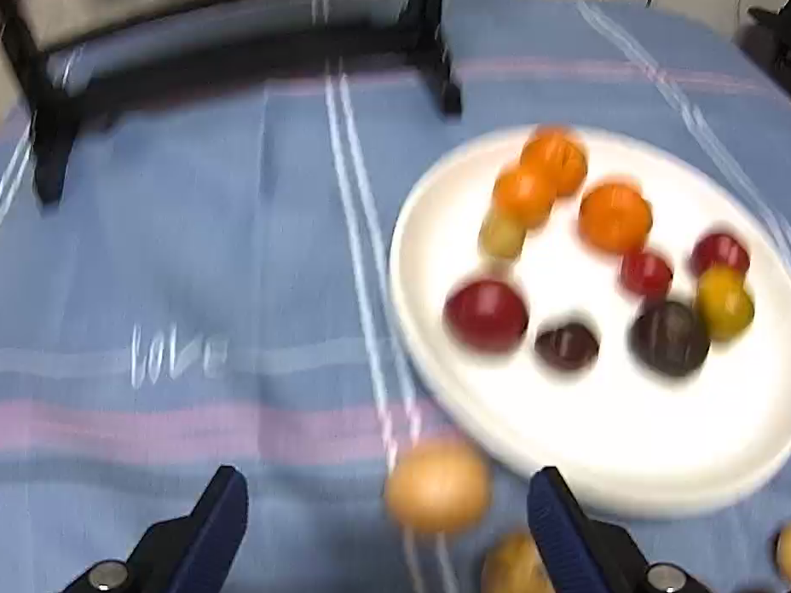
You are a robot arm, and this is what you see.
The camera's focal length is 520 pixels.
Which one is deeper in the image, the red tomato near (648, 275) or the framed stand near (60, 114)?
The framed stand
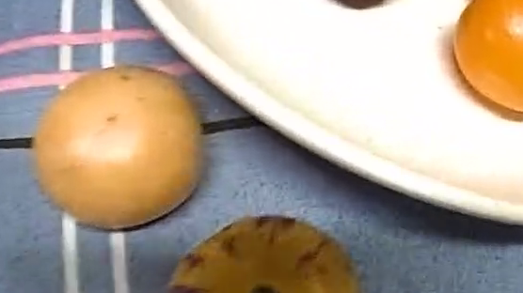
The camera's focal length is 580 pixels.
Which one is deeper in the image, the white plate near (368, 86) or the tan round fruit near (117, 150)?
The white plate
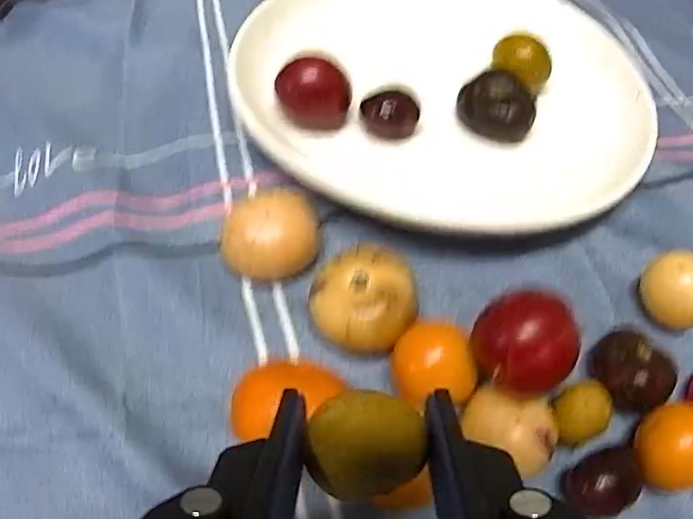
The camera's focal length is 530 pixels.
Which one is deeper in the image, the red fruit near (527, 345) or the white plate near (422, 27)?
The white plate
